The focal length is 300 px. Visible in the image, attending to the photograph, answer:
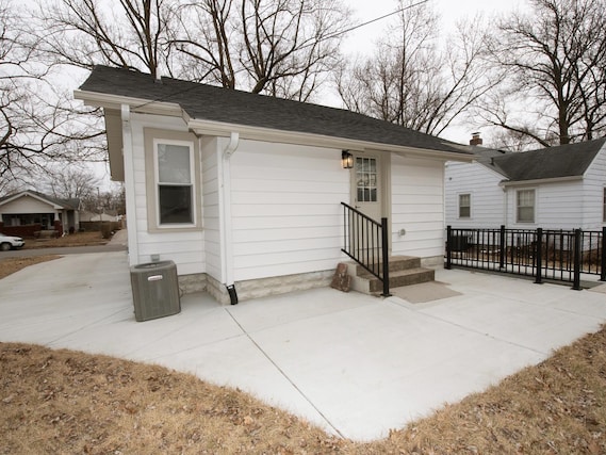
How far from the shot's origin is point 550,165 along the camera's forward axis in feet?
36.2

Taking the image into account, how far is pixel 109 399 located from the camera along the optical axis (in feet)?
7.62

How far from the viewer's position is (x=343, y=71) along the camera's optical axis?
15.7 meters

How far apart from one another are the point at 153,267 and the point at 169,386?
2.07m

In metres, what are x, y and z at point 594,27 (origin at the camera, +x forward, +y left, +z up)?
(13.43, -12.78, 8.78)

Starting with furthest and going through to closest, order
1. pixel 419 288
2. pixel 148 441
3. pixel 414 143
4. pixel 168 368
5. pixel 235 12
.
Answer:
pixel 235 12 > pixel 414 143 > pixel 419 288 > pixel 168 368 > pixel 148 441

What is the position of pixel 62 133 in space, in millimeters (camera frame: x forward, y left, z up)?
(15565, 12597, 4908)

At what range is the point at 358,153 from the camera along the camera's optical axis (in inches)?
232

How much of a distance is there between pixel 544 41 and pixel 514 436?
19.7 meters

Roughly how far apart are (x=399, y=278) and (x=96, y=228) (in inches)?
1502

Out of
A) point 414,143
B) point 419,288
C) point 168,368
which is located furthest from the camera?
point 414,143

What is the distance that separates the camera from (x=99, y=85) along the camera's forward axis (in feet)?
14.8

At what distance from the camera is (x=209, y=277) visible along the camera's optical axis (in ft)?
17.1

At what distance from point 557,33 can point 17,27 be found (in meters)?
24.8

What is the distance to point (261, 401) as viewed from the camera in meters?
2.28

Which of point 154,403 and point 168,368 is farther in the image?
point 168,368

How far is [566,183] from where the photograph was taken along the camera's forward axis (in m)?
10.4

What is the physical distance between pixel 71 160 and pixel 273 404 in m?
18.6

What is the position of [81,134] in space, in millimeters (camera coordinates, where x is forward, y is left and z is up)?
(13614, 10130, 4240)

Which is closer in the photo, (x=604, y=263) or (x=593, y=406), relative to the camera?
(x=593, y=406)

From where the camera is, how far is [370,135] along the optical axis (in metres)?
6.04

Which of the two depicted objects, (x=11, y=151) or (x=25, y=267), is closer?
(x=25, y=267)

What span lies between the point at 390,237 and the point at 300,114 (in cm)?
324
